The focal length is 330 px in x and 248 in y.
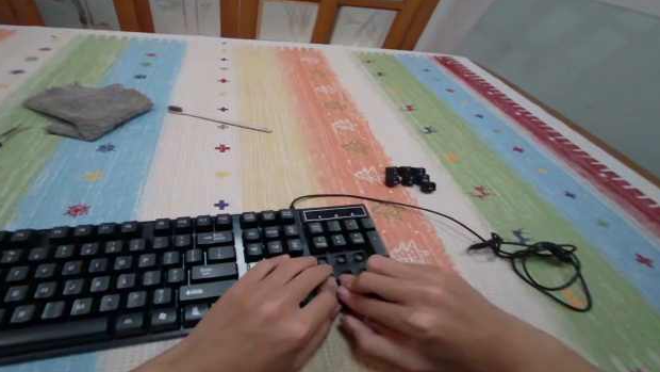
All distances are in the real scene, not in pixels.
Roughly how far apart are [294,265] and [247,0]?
2085 mm

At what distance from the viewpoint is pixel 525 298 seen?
15.14 inches

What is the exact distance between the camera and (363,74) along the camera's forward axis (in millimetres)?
695

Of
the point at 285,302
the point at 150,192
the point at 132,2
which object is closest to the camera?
the point at 285,302

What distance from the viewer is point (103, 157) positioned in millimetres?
381

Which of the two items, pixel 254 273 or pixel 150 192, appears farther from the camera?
pixel 150 192

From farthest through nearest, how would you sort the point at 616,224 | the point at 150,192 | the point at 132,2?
the point at 132,2
the point at 616,224
the point at 150,192

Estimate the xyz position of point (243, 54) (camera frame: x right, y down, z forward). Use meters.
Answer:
(-0.191, -0.383, 0.664)

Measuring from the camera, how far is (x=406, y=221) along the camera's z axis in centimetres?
41.9

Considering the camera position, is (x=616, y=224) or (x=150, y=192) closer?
(x=150, y=192)

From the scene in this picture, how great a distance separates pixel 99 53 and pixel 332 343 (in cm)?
72.4

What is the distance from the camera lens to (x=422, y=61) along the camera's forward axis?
0.82 m

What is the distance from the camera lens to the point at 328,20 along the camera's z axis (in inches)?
76.71

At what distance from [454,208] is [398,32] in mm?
2185

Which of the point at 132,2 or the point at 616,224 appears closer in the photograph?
the point at 616,224

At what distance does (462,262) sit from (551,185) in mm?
256

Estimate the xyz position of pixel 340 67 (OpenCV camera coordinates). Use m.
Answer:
(0.023, -0.351, 0.704)

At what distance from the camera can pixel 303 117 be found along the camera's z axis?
0.53 meters

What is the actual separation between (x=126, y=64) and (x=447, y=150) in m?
0.61

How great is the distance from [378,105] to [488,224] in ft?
1.05

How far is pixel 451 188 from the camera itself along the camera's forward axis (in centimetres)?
48.1

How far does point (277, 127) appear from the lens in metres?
0.49

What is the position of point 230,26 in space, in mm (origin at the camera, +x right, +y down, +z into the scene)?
(-631, -1354, 1880)
